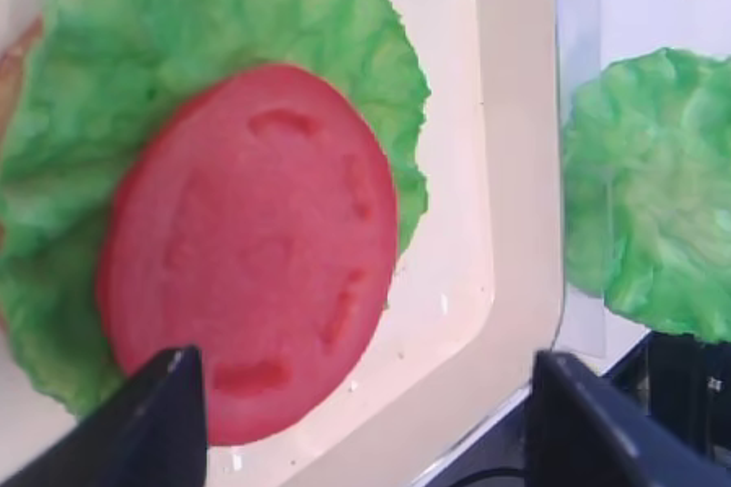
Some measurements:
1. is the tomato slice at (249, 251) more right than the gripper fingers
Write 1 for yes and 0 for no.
0
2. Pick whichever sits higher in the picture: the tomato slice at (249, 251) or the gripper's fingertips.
the tomato slice at (249, 251)
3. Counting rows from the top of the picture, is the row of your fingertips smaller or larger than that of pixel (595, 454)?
smaller
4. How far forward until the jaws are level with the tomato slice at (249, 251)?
about 2.0in
